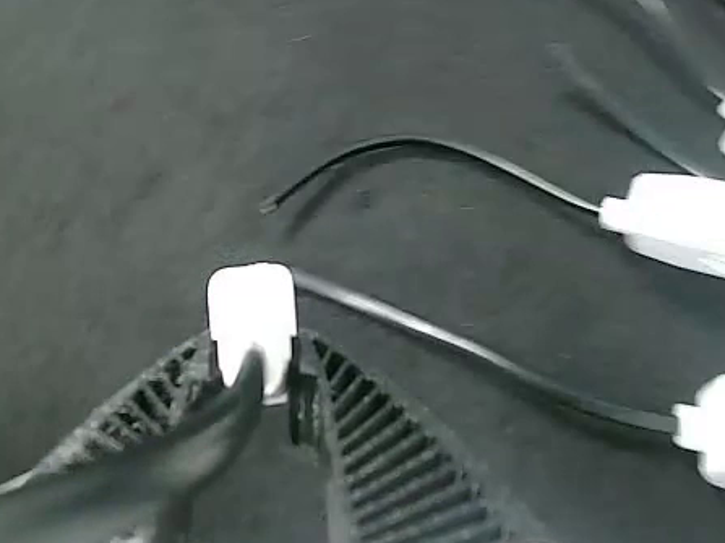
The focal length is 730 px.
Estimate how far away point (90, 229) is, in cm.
27.4
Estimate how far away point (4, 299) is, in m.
0.27
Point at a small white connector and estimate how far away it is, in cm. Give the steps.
Location: (250, 299)
Edges: (211, 338), (295, 331)
Span in pixels = √((295 - 211)² + (338 - 331)²) = 84 px
Actual span ≈ 1.6 cm
Distance from the camera = focal length · actual span / span in pixels = 730 · 1.6 / 84 = 13.9 cm
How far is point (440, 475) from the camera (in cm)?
9.7
